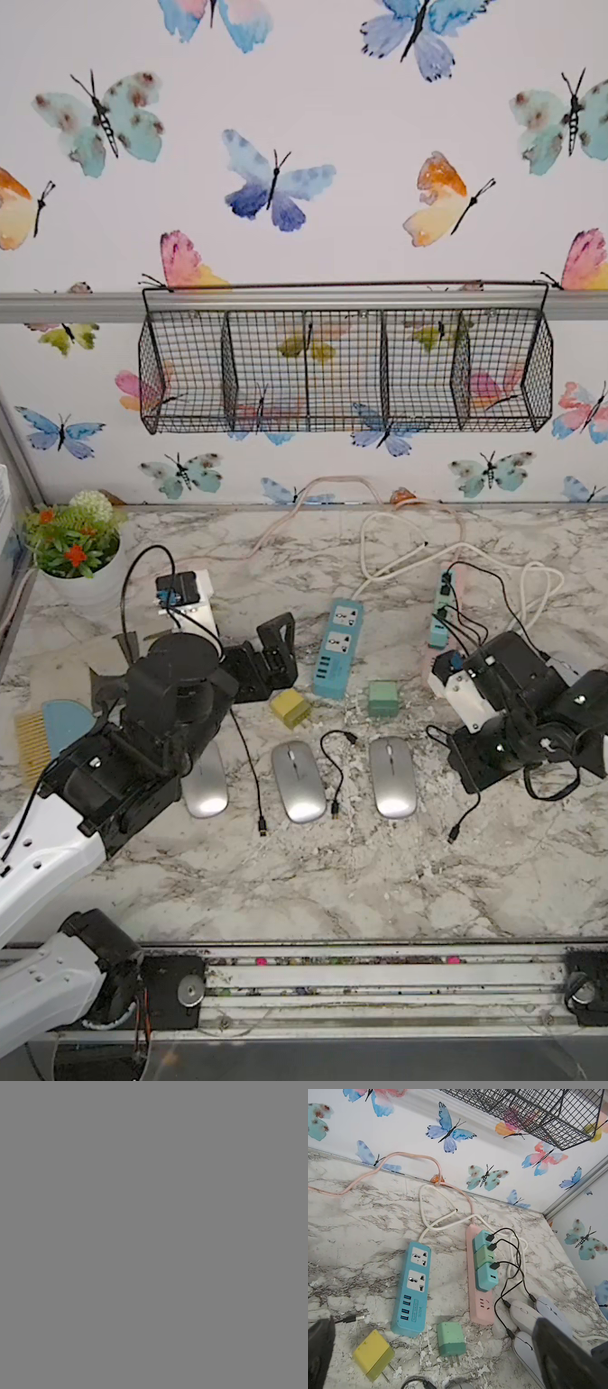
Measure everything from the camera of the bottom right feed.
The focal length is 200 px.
**Question:** I'm trying to aim at the chargers @ <373, 1355> — tell me the sideways and up/down shift. Round it.
**Answer:** left 8 centimeters; down 21 centimeters

**Question:** How far in the gripper's pointing direction does the chargers @ <373, 1355> lie beyond the fingertips? Round it.
**Answer:** 11 centimeters

